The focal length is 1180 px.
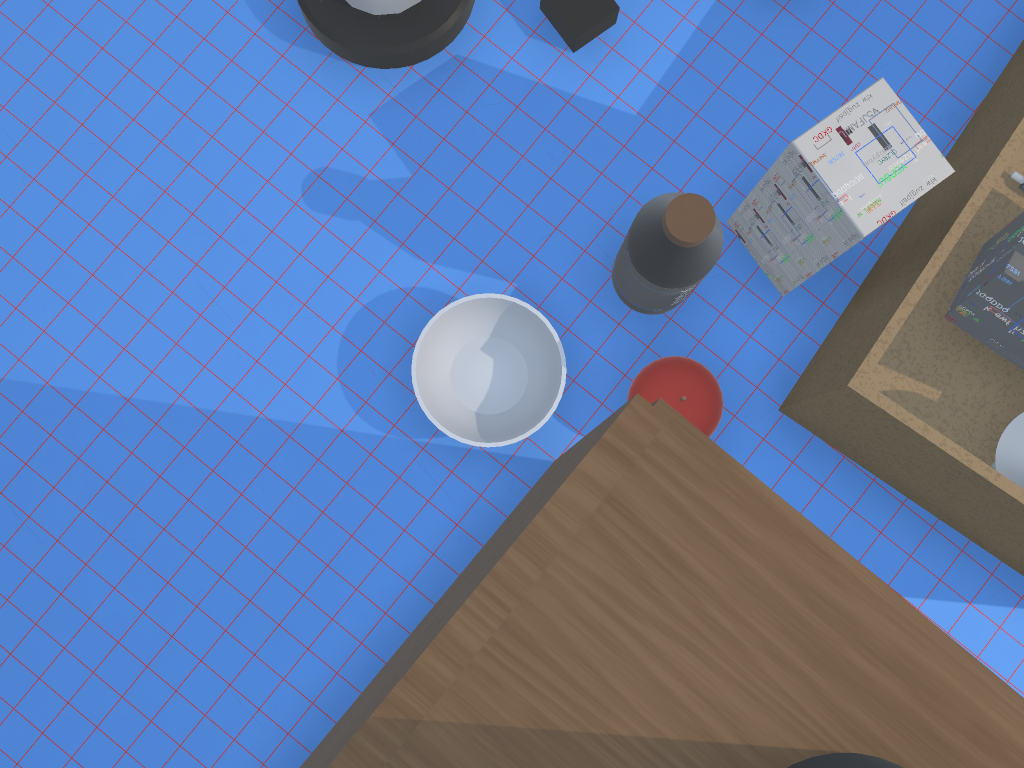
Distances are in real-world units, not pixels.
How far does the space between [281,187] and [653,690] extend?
24.11 inches

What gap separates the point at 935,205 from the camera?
0.80 meters

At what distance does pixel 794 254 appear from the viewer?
795 mm

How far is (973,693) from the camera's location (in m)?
0.35

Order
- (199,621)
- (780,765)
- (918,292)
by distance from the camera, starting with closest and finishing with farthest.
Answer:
(780,765) < (918,292) < (199,621)

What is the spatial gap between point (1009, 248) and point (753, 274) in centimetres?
17.5

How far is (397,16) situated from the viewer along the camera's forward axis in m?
0.85

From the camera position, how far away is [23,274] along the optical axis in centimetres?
86.5

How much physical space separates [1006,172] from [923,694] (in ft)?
2.08

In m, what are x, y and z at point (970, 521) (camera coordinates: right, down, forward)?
(0.312, 0.094, 0.804)

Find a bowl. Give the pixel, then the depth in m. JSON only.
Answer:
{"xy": [488, 370], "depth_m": 0.858}

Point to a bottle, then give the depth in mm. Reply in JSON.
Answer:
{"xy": [667, 252], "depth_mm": 728}

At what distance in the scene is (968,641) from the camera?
2.779 ft

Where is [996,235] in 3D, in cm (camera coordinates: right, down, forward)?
(35.0, -10.7, 85.5)

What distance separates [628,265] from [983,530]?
0.30 m

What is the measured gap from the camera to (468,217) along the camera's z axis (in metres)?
0.87

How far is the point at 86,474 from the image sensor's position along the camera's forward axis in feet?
2.79

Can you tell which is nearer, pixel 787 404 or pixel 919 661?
pixel 919 661

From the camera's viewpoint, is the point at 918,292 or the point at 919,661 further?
the point at 918,292
